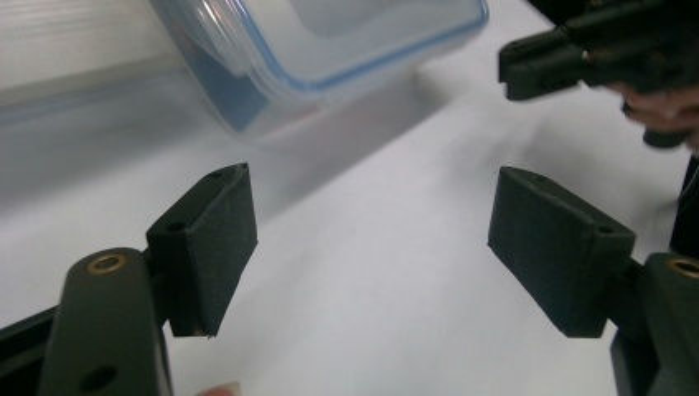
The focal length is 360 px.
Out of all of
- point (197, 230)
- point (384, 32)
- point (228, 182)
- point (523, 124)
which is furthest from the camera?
point (523, 124)

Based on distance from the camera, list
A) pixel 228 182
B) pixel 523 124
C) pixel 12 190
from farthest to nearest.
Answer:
1. pixel 523 124
2. pixel 12 190
3. pixel 228 182

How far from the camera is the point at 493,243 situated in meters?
0.11

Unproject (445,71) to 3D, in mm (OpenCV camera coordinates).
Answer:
(85, -112, 317)

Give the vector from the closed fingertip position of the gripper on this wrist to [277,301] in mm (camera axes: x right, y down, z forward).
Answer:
(-36, 49, 47)

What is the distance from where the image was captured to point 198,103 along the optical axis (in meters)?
0.19

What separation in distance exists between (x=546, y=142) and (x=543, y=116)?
0.04 metres

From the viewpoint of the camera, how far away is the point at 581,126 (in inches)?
14.70

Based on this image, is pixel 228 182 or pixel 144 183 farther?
pixel 144 183

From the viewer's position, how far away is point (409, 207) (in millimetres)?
216

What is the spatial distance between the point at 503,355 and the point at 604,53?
0.17 m

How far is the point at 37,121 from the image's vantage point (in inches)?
6.00

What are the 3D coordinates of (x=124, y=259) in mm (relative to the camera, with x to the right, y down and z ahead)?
(-45, 12, 71)

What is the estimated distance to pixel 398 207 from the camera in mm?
212

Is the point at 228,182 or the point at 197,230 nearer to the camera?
the point at 197,230

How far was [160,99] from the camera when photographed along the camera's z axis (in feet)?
0.60

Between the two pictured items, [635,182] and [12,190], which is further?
[635,182]

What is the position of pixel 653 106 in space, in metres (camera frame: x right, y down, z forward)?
(0.205, -0.062, 0.239)

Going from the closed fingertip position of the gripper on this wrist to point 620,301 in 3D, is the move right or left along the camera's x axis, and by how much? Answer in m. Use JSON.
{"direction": "right", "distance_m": 0.050}

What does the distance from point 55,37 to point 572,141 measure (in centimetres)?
40.2

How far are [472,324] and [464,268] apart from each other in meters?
0.03

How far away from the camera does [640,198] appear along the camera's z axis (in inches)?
13.49

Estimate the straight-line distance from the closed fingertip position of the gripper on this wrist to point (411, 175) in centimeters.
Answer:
12.7

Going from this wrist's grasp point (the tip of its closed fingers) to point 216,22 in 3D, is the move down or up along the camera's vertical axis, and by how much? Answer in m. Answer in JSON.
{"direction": "up", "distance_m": 0.059}

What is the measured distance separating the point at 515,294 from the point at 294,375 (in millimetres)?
141

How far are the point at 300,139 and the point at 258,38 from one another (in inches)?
3.12

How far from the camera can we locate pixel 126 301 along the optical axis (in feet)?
0.20
